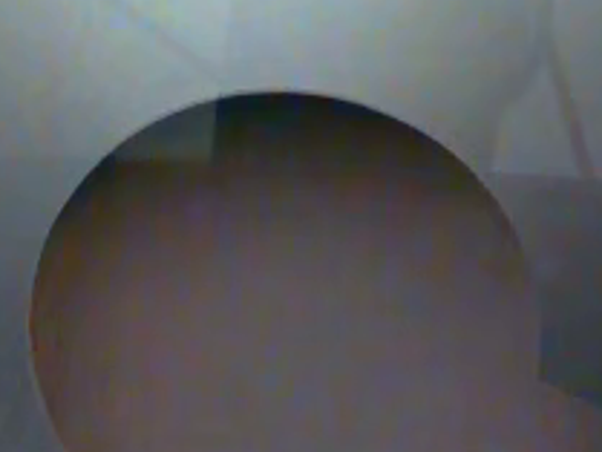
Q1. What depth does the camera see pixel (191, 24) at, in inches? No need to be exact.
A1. around 3 in

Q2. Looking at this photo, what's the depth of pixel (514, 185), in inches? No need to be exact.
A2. around 3 in

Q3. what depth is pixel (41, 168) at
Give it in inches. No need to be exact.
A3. around 3 in

